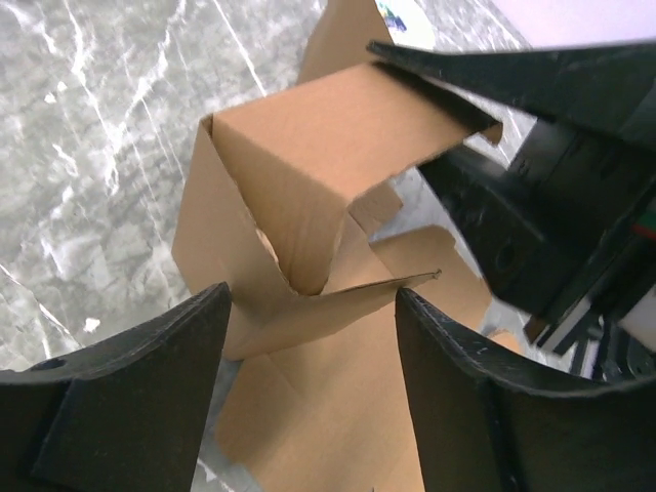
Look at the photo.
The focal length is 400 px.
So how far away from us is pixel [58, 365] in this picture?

7.5 cm

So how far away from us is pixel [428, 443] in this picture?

9.9 cm

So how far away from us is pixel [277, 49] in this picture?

29.7 cm

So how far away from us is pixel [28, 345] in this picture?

16.3 cm

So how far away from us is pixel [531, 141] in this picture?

16.3 cm

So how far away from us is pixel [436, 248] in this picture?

28.0 cm

